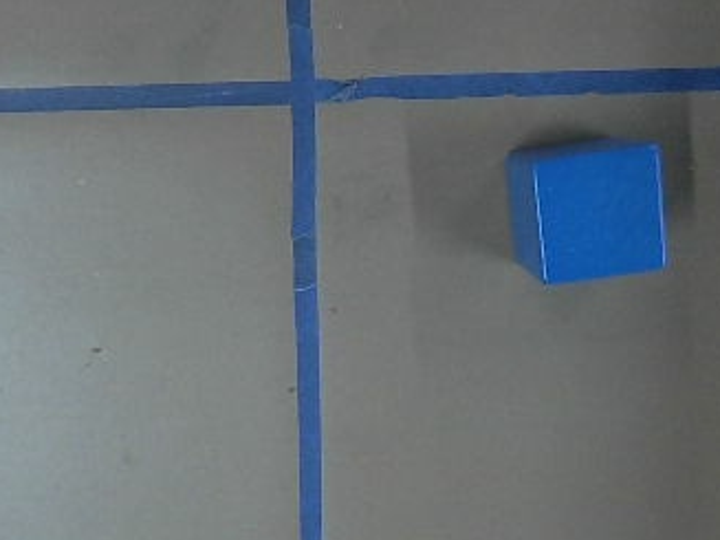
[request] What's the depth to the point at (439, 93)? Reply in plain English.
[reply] That's 439 mm.
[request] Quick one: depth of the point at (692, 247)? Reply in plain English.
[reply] It's 459 mm away.
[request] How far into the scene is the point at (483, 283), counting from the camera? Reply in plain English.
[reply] About 455 mm from the camera.
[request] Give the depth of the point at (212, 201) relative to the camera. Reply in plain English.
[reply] It's about 440 mm away.
